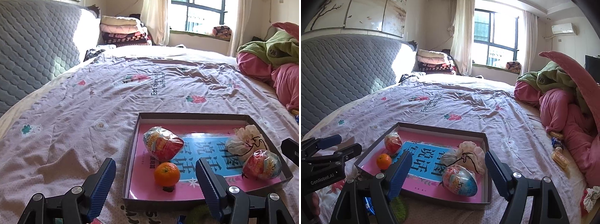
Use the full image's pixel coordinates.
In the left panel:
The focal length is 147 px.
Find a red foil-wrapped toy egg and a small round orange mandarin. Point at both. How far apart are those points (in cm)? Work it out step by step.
Red foil-wrapped toy egg: pixel (163, 145), depth ≈ 24.3 cm
Small round orange mandarin: pixel (167, 173), depth ≈ 20.8 cm
Offset in the image plane ≈ 3.7 cm
Depth offset = 24.3 - 20.8 = 3.5 cm
Total distance = √(offset in the image plane² + depth offset²) = √(3.7² + 3.5²) = 5.1 cm
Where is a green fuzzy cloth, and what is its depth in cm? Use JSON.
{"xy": [198, 223], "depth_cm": 15.4}
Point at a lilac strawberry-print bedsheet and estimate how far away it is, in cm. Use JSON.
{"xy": [76, 111], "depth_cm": 37.7}
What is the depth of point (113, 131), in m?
0.329
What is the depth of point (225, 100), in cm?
49.9
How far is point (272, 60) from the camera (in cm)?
65.3
